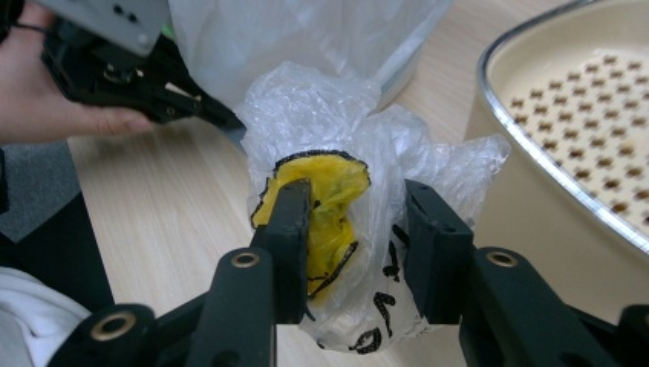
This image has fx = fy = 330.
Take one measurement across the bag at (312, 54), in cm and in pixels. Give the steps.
Real size ≈ 15.7 cm
Endpoints: (182, 54), (417, 54)
Size in pixels = 417 - 182 = 235 px
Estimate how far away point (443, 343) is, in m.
0.208
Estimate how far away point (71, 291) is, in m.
0.331
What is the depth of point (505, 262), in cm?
7.0
